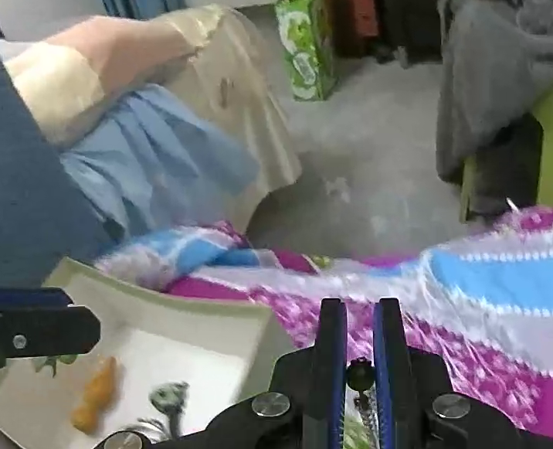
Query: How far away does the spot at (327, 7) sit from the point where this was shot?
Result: 62.7 inches
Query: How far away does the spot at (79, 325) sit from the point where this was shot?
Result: 6.8 inches
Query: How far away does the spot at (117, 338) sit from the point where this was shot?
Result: 19.6 inches
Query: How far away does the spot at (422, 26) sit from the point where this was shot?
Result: 57.5 inches
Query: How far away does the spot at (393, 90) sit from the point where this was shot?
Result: 60.0 inches
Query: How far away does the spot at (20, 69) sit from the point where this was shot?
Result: 21.5 inches
